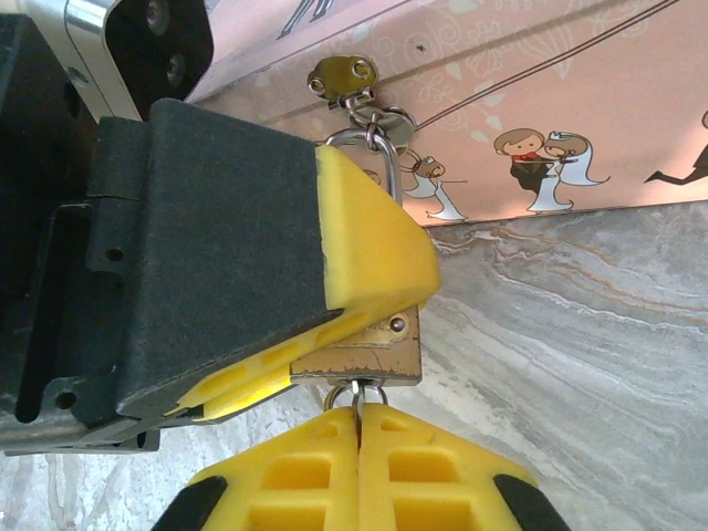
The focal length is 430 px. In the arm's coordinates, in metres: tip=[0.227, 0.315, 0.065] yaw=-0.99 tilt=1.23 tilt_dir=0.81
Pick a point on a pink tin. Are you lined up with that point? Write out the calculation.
Pink tin: at (532, 76)
Where the gripper would land if lowered vertically: (360, 429)
Gap right in the image ≈ 0.060 m
Gap up in the image ≈ 0.068 m
Image right, in the arm's axes = (cos(yaw), sin(yaw)) = (cos(-0.99), sin(-0.99)) = (0.549, -0.836)
Image up, in the arm's axes = (-sin(yaw), cos(yaw)) = (0.836, 0.549)
Move = gap right · image right + gap up · image up = 0.060 · (0.549, -0.836) + 0.068 · (0.836, 0.549) = (0.090, -0.013) m
New position = tip + move = (0.227, 0.315) + (0.090, -0.013) = (0.317, 0.302) m
Distance to move = √(0.090² + (-0.013)²) = 0.091 m
Lined up (within 0.02 m)? 0.091 ≥ 0.02, so no
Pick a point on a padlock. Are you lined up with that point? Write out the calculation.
Padlock: at (360, 351)
Where the gripper would land if lowered vertically: (360, 429)
Gap right in the image ≈ 0.007 m
Gap up in the image ≈ 0.012 m
Image right, in the arm's axes = (cos(yaw), sin(yaw)) = (cos(-0.99), sin(-0.99)) = (0.549, -0.836)
Image up, in the arm's axes = (-sin(yaw), cos(yaw)) = (0.836, 0.549)
Move = gap right · image right + gap up · image up = 0.007 · (0.549, -0.836) + 0.012 · (0.836, 0.549) = (0.014, 0.001) m
New position = tip + move = (0.227, 0.315) + (0.014, 0.001) = (0.241, 0.316) m
Distance to move = √(0.014² + 0.001²) = 0.014 m
Lined up (within 0.02 m)? 0.014 < 0.02, so yes
